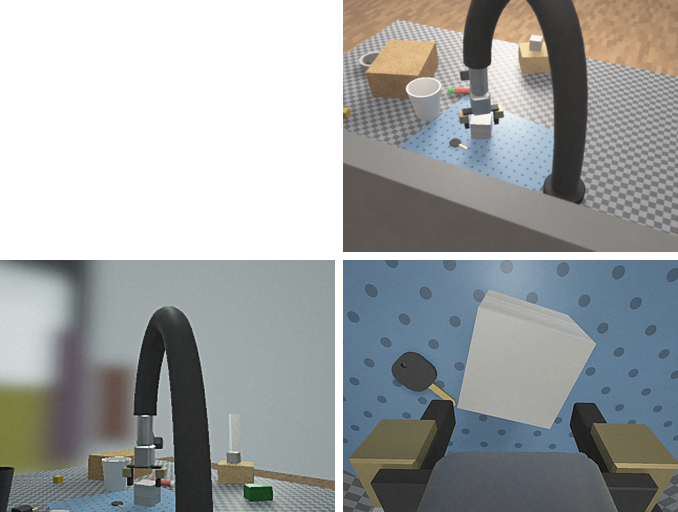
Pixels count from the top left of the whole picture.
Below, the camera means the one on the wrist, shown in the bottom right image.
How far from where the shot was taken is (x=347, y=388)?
0.156 metres

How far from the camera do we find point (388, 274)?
0.116 meters

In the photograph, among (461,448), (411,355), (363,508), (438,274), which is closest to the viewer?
(438,274)

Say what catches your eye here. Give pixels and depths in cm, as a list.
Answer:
- cube [522,361]: 9.0 cm
- key [417,374]: 14.7 cm

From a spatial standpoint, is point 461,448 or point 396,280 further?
point 461,448

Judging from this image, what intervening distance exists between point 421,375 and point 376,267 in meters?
0.067

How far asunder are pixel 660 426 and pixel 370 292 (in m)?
0.235

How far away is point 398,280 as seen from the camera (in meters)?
0.118

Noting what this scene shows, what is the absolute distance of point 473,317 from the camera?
5.07 inches

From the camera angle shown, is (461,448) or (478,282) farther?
(461,448)

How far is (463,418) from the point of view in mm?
172

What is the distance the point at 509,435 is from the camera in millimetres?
183

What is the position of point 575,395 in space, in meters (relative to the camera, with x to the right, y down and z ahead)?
(0.050, 0.007, 0.160)

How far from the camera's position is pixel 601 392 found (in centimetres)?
15.9

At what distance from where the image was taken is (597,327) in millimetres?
133

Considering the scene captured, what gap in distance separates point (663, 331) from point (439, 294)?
0.142 metres

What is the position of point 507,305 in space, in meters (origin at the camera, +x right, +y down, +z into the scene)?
(-0.001, -0.038, 0.097)

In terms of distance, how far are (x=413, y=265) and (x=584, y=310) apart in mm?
101
